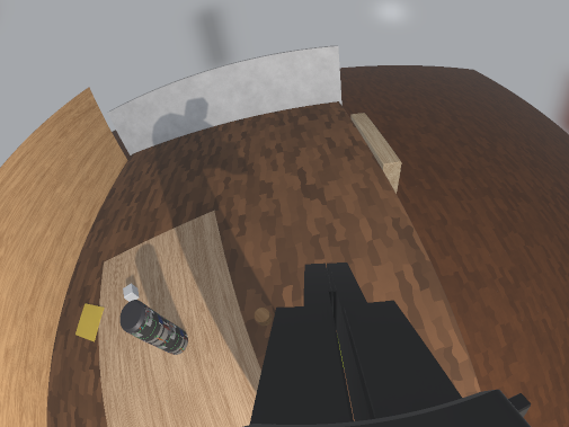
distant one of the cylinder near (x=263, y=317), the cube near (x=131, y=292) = cube
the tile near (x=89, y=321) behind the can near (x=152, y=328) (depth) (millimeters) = 138
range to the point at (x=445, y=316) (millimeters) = 333
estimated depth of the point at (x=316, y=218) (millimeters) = 536
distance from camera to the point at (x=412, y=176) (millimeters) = 1769
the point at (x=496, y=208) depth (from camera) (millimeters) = 1391
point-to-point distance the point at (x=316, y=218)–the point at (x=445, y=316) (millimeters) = 326
